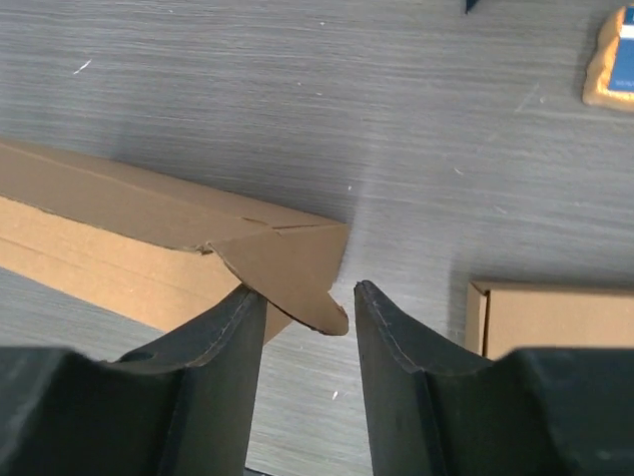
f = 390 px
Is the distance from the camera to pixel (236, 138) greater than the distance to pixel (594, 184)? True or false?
True

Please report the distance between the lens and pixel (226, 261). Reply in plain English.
Depth: 5.5 in.

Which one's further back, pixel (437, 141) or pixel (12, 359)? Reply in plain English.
Farther: pixel (437, 141)

